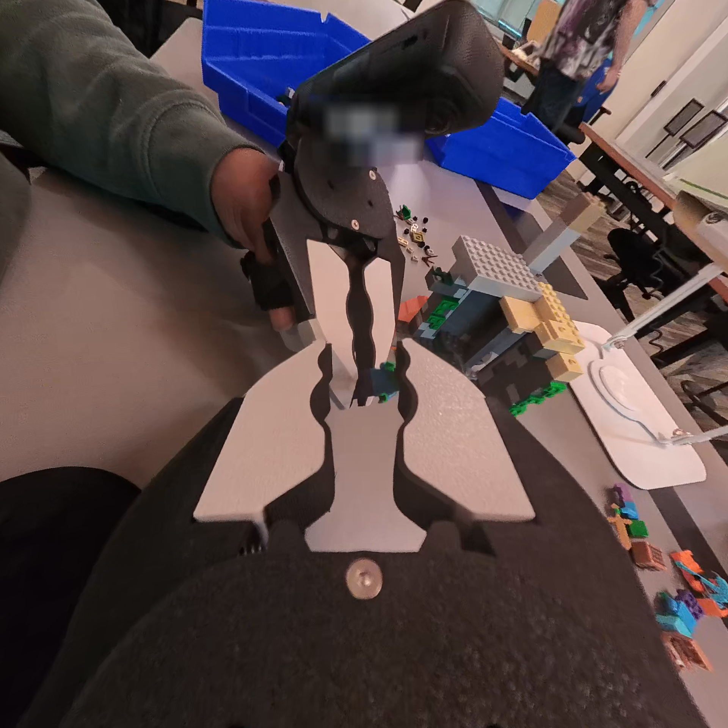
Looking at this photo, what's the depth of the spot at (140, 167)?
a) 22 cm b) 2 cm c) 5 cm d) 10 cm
a)
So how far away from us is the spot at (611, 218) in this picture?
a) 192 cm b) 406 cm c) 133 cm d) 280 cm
b)
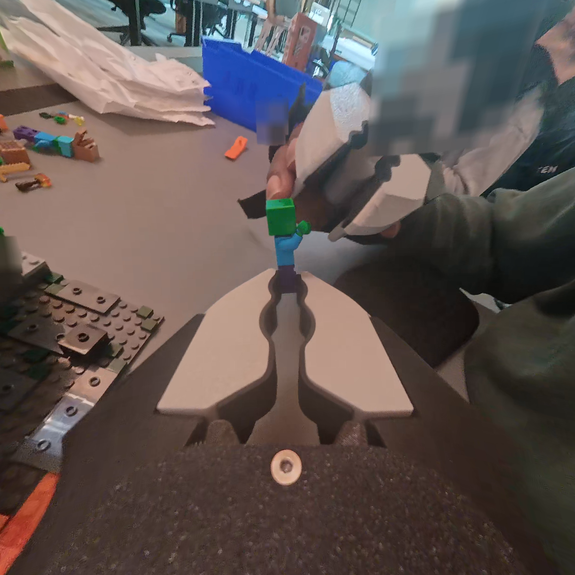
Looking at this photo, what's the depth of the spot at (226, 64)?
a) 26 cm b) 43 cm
b)
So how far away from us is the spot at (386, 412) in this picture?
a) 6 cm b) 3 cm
a)
